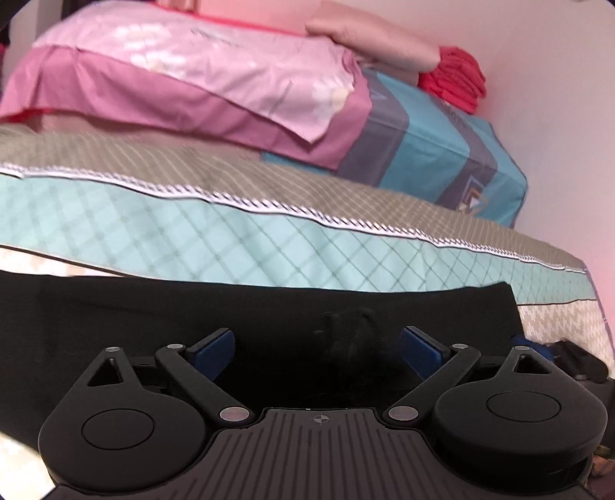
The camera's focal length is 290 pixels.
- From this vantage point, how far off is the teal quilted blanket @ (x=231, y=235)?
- Looks like 24.2 cm.
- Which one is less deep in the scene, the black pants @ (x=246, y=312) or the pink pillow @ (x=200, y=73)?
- The black pants, it seems.
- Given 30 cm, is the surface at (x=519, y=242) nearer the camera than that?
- No
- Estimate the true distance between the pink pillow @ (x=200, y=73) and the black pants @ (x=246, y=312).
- I'd say 58.9 cm.
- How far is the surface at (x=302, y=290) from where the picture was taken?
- Approximately 24.0 cm.
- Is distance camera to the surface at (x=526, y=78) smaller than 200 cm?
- Yes
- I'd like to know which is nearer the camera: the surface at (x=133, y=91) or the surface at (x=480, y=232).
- The surface at (x=480, y=232), it seems.
